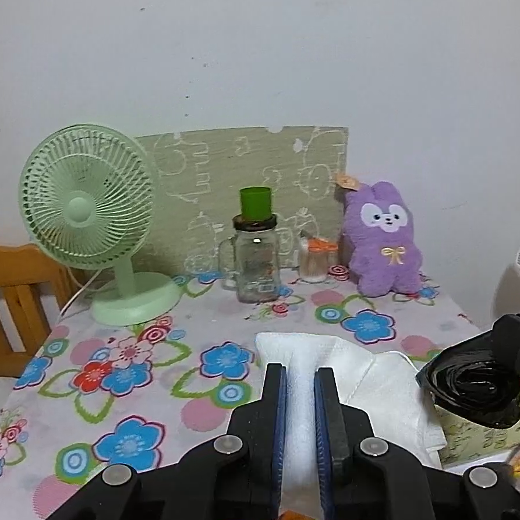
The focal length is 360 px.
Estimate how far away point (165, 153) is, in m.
0.610
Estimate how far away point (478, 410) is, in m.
0.132
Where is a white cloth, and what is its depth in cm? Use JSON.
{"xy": [380, 384], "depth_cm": 14.0}
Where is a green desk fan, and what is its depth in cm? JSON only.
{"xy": [86, 181], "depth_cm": 39.8}
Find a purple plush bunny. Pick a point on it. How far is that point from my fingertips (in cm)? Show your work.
Where the fingertips would meet: at (295, 376), depth: about 13.1 cm
Purple plush bunny: at (377, 221), depth: about 62.2 cm
Forward = object depth - fingertip depth = 62.2 - 13.1 = 49.1 cm
Right of the fingertips: about 14.6 cm
Down from the fingertips: about -14.5 cm
Distance = sqrt(forward^2 + right^2 + down^2) = sqrt(49.1^2 + 14.6^2 + (-14.5)^2) = 53.2 cm
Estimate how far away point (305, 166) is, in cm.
66.0
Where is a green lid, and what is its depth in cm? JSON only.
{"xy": [254, 197], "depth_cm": 54.3}
